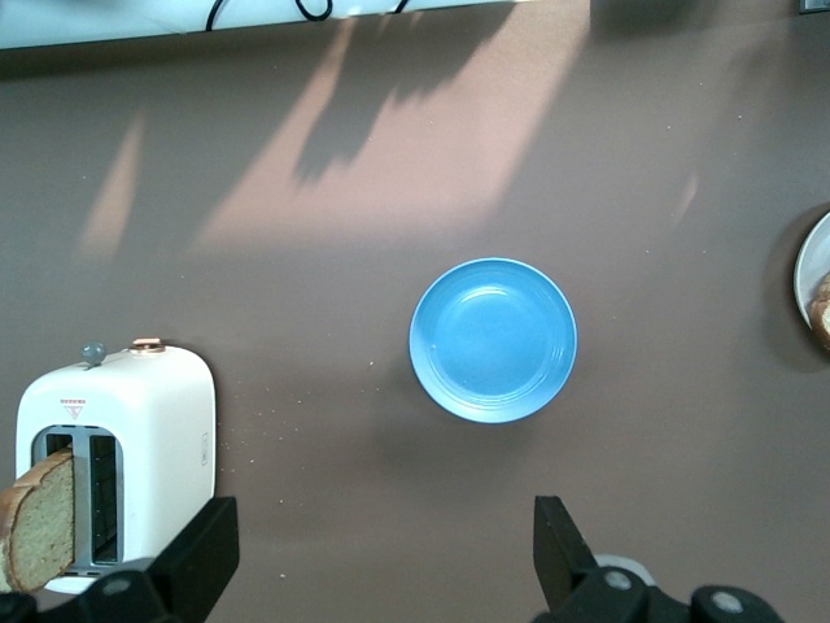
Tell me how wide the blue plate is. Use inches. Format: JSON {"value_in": 7.8}
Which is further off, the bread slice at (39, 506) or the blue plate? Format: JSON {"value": "blue plate"}
